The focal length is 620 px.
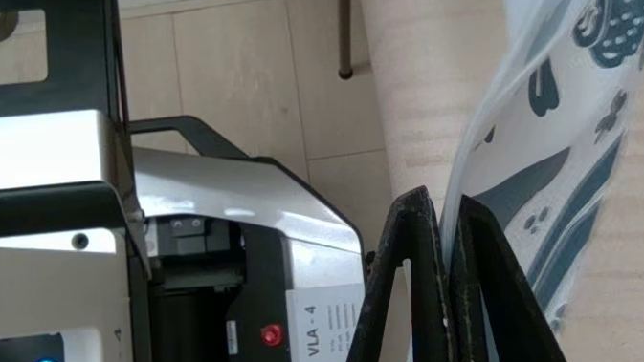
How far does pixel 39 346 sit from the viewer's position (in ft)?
1.52

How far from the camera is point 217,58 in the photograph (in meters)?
1.18

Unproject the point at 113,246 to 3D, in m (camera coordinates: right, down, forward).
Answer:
(-0.149, 0.048, 0.456)

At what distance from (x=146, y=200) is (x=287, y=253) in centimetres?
20.2

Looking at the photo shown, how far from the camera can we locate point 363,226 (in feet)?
3.49

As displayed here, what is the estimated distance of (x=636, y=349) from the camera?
24.3 centimetres

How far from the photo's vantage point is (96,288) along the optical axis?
418 mm

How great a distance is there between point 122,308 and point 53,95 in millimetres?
162

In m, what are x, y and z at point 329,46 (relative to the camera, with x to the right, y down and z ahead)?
(0.016, -0.247, 1.149)

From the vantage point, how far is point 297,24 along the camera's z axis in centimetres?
116.9

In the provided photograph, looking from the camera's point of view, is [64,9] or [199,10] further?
[199,10]

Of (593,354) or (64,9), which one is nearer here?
(593,354)

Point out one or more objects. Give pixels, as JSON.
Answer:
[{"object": "teal leaf prints", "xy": [622, 22]}]

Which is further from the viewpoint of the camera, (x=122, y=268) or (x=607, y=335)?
(x=122, y=268)

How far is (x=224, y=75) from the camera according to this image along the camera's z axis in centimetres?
117.2

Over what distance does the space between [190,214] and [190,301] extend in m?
0.12

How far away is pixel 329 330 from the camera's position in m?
0.77

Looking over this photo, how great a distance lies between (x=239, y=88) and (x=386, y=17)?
35.00 inches
